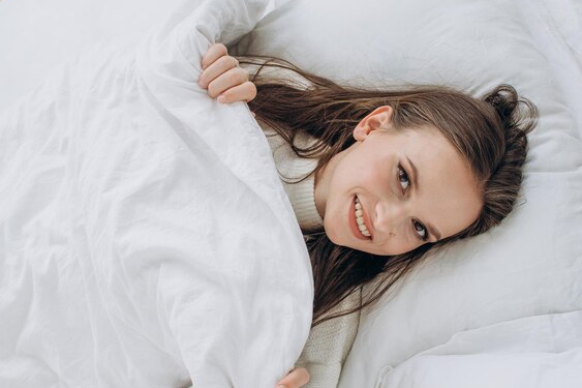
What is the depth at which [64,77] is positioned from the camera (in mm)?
1033

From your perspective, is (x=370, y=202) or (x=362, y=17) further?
(x=362, y=17)

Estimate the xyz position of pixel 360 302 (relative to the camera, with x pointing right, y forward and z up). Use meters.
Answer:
(0.11, 0.97, -0.17)

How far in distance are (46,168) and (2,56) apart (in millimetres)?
433

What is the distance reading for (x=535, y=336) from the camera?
83 cm

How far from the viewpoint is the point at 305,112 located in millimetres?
1054

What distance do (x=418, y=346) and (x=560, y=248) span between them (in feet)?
0.81

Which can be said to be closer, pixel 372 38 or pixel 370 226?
pixel 370 226

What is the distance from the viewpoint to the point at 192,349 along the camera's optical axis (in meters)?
0.78

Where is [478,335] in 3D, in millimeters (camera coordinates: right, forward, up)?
(261, 854, -197)

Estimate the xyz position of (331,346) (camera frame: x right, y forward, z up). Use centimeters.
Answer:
(6, 93, -23)

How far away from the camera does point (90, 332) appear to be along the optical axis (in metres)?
0.87

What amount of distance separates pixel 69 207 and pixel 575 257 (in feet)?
2.37

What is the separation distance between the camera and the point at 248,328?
81 cm

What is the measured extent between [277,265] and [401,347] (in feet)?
0.76

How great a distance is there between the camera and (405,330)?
900 millimetres

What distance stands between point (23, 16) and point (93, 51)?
348 millimetres

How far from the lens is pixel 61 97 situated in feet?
3.30

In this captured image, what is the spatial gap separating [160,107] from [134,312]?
1.01 ft

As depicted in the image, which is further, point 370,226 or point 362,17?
point 362,17

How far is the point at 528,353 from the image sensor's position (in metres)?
0.80
